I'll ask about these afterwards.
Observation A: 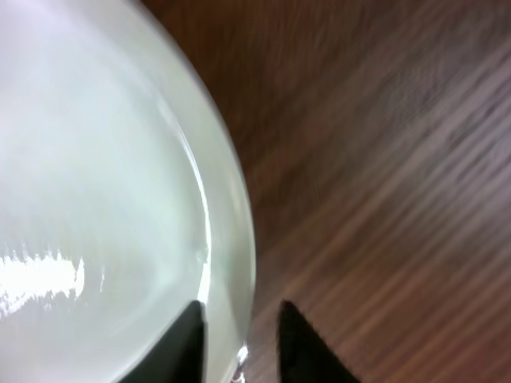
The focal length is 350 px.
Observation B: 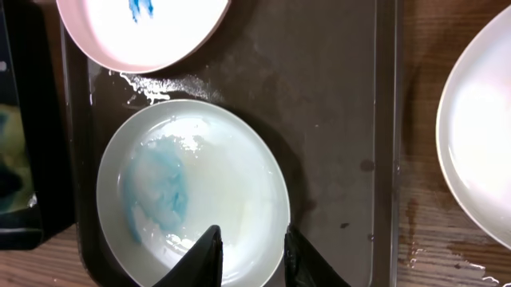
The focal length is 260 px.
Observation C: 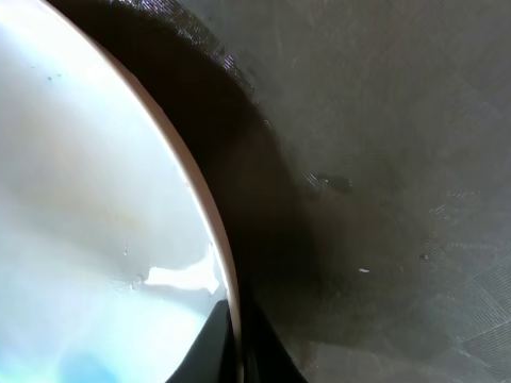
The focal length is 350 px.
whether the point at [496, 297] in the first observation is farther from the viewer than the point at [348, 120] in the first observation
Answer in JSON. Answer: {"result": true}
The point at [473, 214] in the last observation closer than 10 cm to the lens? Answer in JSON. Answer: {"result": true}
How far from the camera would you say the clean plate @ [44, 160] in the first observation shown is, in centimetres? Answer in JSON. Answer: {"result_cm": 10.8}
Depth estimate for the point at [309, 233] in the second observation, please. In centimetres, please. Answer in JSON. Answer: {"result_cm": 21.8}
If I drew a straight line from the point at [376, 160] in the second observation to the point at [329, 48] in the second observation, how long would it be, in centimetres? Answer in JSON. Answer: {"result_cm": 9.5}
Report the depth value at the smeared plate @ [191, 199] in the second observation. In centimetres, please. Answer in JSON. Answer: {"result_cm": 24.2}
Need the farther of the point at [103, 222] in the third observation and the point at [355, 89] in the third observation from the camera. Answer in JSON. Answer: {"result": "point at [103, 222] in the third observation"}
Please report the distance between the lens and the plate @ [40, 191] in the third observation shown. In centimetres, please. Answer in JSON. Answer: {"result_cm": 11.0}
